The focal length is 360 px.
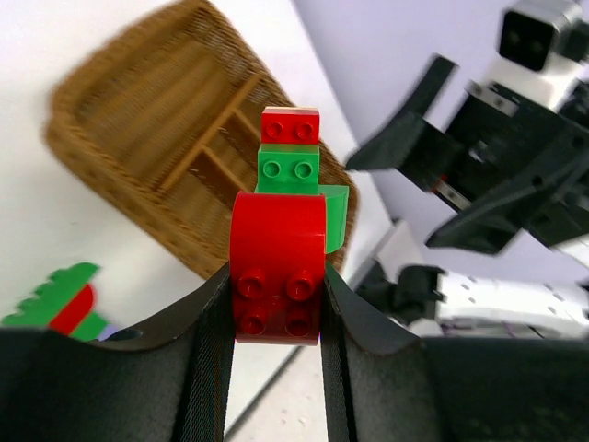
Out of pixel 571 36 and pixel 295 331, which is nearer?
pixel 295 331

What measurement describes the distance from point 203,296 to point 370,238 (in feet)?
2.215

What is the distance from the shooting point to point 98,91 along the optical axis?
1.252 ft

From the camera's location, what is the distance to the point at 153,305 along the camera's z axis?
38.1 centimetres

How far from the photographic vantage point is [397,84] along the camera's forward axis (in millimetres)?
740

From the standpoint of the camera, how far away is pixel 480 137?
283 mm

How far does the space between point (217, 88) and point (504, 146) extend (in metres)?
0.387

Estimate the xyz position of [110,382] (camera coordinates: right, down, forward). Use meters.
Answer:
(-0.025, 0.021, 0.048)

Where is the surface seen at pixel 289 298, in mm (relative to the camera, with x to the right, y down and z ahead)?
(-1, 26, 124)

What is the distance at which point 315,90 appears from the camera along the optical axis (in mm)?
730

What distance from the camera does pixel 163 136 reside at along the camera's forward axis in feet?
1.408

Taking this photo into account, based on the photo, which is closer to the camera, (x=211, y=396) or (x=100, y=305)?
(x=211, y=396)

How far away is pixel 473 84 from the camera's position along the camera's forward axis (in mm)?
281

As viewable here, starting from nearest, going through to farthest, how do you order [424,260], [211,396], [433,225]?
[211,396], [433,225], [424,260]

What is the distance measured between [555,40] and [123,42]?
14.54 inches

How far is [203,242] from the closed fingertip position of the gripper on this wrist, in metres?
0.242

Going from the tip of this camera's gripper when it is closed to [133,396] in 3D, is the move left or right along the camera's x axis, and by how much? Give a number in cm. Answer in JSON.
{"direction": "left", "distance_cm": 1.8}

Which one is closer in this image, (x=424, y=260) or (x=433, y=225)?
(x=433, y=225)

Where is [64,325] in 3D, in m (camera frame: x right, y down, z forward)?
(-0.187, 0.083, 0.291)

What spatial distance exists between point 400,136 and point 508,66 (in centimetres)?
9.1

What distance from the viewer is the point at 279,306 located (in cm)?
12.6

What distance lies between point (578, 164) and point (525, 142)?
0.039 metres

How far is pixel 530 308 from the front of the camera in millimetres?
506

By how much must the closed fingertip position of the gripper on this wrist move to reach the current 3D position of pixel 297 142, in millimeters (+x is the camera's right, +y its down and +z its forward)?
(8, -61, 45)

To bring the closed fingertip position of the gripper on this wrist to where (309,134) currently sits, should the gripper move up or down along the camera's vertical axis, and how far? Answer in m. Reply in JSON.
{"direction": "up", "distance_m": 0.065}

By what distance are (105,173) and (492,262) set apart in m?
0.801

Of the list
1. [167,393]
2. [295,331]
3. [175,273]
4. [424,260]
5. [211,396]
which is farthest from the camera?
[424,260]
